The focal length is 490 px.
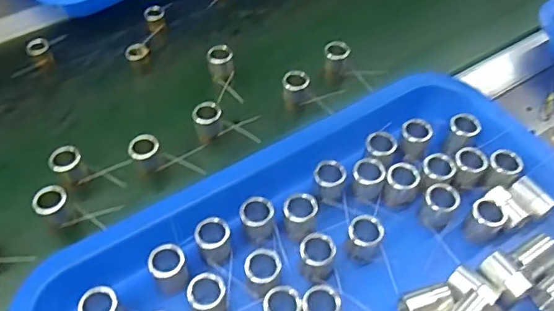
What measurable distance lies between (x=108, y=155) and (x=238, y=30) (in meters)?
0.204

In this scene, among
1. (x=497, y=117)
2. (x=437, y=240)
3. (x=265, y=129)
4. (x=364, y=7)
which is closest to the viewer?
(x=437, y=240)

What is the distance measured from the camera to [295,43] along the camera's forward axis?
20.21 inches

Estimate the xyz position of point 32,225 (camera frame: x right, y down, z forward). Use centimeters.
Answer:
(-18.2, 5.2, 36.8)

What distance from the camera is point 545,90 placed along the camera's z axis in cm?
45.0

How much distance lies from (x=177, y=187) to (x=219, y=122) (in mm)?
71

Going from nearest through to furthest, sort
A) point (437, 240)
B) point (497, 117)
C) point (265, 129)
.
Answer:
point (437, 240), point (497, 117), point (265, 129)

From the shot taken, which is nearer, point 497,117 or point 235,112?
point 497,117

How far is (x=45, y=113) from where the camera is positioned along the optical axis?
0.451 metres

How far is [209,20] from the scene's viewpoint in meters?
0.534

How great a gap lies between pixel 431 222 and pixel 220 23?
310 mm

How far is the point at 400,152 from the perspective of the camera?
0.393 meters

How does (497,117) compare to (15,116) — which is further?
(15,116)

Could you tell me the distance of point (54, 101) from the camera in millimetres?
462

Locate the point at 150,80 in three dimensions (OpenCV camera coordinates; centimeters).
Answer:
(-12.2, -7.3, 47.7)

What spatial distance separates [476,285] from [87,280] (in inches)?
9.78

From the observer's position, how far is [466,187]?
1.226ft

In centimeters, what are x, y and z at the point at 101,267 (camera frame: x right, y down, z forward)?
(-11.3, 7.2, 31.8)

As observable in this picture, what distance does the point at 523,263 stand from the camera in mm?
330

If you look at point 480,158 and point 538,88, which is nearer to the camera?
point 480,158

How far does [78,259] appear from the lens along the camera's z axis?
1.028 feet

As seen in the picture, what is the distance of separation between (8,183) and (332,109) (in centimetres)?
27.6

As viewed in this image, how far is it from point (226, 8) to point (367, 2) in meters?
0.158
